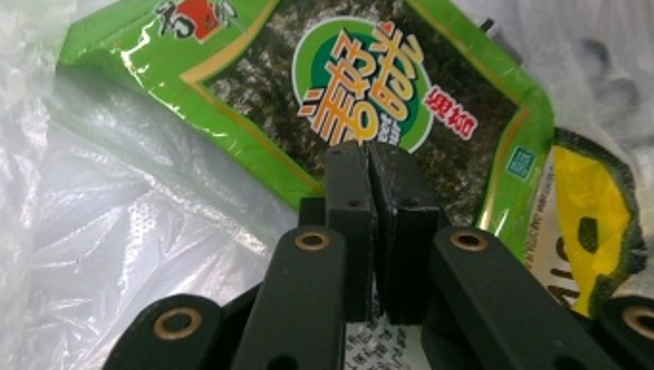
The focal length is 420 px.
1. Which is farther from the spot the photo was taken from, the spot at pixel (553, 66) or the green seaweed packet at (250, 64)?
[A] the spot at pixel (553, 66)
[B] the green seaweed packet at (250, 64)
[A]
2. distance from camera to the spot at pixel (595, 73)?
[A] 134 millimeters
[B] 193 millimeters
[B]
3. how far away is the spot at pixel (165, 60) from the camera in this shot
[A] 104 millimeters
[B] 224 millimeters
[A]
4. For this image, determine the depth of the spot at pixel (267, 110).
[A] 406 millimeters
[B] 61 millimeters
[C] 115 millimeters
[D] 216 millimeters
[C]
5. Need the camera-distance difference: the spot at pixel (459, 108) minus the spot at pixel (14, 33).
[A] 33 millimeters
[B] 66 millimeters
[A]
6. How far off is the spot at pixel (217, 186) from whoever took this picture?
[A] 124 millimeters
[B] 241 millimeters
[A]
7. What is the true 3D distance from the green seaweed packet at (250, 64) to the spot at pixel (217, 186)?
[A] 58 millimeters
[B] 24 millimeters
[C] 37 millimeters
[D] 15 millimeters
[C]
